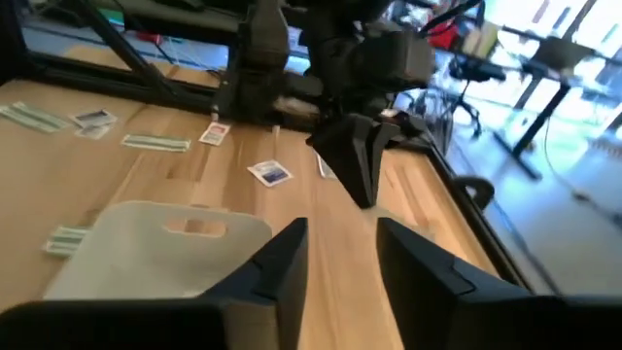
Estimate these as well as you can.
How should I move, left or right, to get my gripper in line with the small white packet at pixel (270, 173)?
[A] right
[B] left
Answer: B
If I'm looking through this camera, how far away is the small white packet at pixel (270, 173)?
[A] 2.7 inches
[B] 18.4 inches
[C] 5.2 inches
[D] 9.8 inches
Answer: B
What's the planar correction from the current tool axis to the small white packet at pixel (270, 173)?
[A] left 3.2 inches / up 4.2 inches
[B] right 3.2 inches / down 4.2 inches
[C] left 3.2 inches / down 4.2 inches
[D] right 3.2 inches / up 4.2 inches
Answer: C
